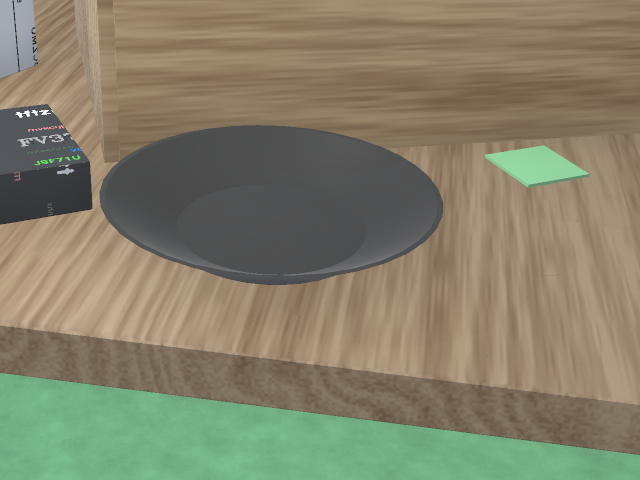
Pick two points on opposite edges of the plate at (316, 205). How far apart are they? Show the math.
True span ≈ 17.4 cm
Endpoints: (100, 205), (442, 205)
Span in the image = 442 − 100 = 342 px
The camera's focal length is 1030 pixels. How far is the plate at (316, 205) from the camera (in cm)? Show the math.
Distance from the camera = focal length × true span / span in the image = 1030 × 17.4 / 342 = 52.4 cm
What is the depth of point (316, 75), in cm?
61.5
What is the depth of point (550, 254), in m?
0.542
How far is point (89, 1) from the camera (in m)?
0.626
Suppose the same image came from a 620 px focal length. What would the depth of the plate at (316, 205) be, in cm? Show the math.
Distance from the camera = focal length × true span / span in the image = 620 × 17.4 / 342 = 31.5 cm
